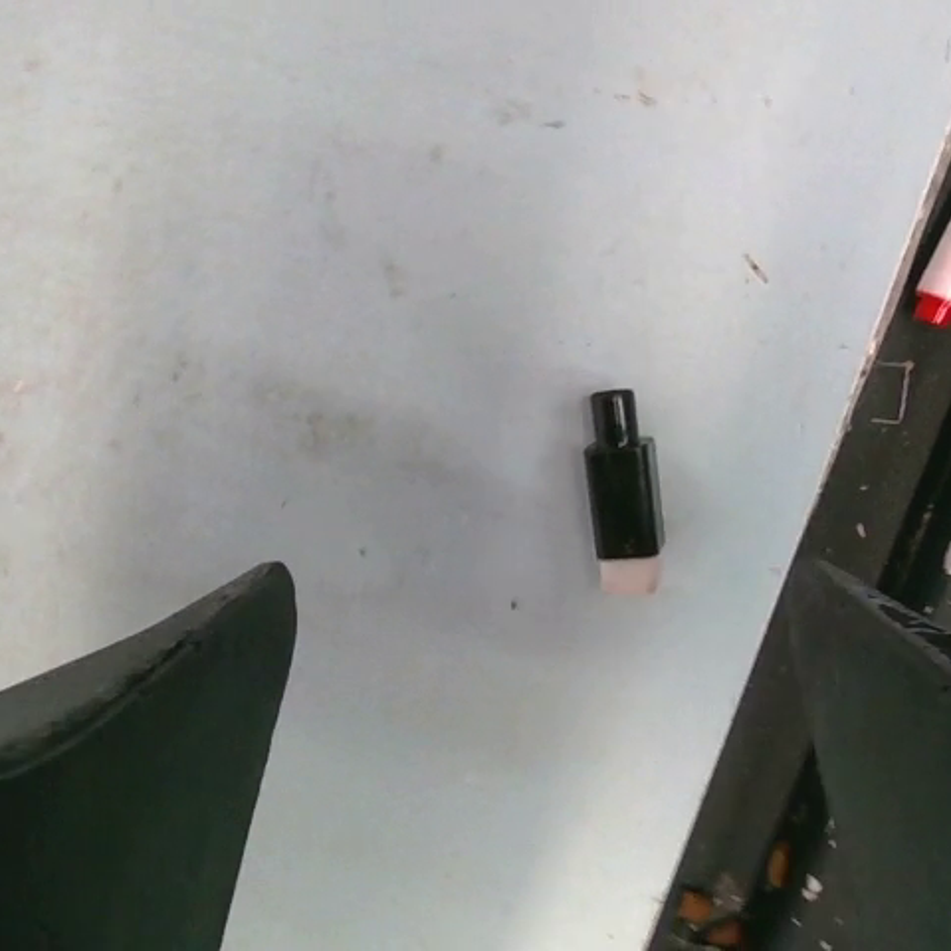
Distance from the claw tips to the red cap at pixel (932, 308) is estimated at 9.2 cm.
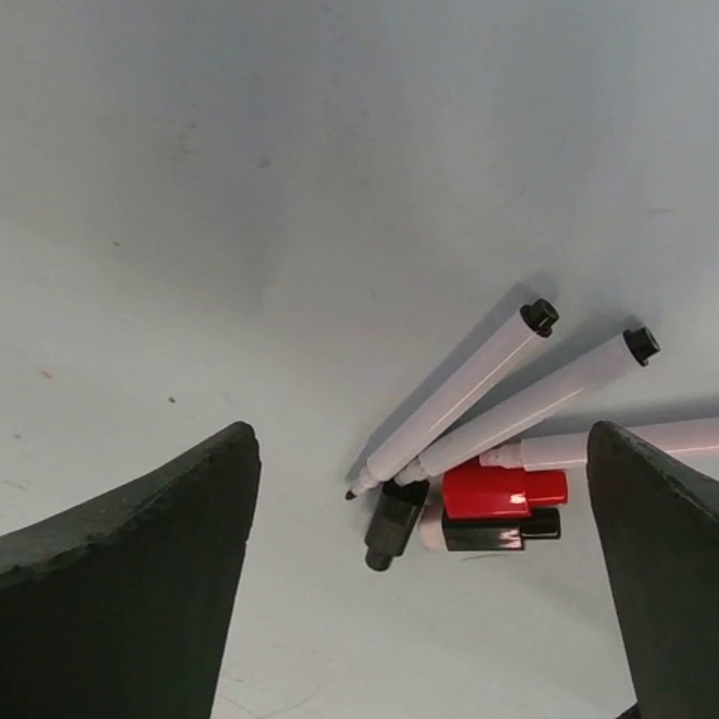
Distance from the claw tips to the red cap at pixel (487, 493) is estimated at 4.0 cm.
